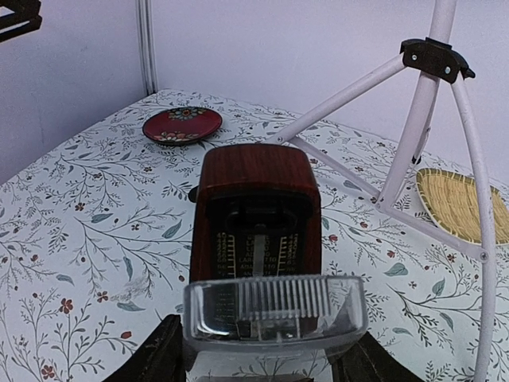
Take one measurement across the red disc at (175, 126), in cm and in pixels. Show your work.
Physical size ≈ 15.5 cm
Opposite edges: (143, 132), (221, 119)
Size in the image = sqrt((221 - 143)^2 + (132 - 119)^2) = 79 px
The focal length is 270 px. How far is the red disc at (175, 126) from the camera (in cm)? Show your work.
Depth = focal length * physical size / size in the image = 270 * 15.5 / 79 = 53.0 cm
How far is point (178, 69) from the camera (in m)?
0.679
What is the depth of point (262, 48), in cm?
55.2
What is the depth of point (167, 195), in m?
0.370
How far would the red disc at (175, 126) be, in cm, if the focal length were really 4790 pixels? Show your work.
Depth = focal length * physical size / size in the image = 4790 * 15.5 / 79 = 939.8 cm
